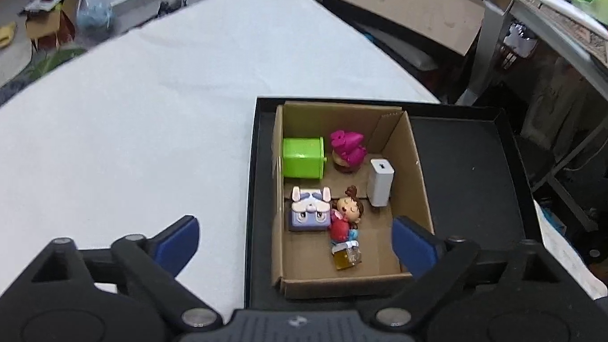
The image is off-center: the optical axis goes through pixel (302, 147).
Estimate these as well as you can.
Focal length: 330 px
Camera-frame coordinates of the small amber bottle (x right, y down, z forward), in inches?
[2.2, 4.8, 13.1]
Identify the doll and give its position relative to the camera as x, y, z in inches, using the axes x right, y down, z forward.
[2.3, 3.3, 14.4]
